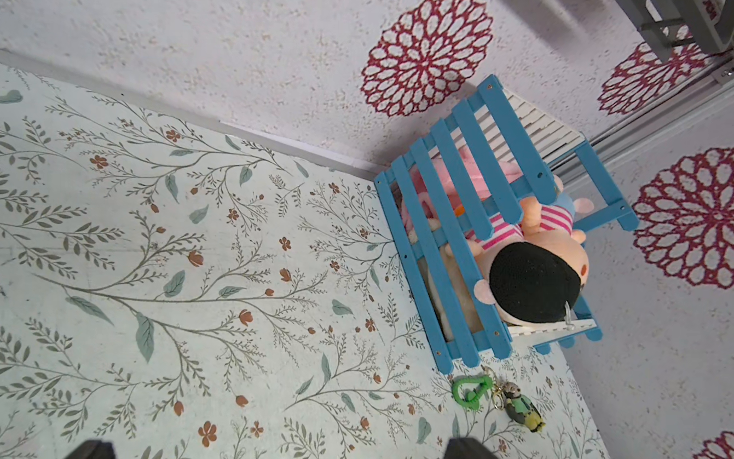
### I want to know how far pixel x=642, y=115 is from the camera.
769 mm

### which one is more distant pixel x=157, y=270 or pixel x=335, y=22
Pixel x=335, y=22

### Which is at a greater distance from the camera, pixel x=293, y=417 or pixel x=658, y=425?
Pixel x=658, y=425

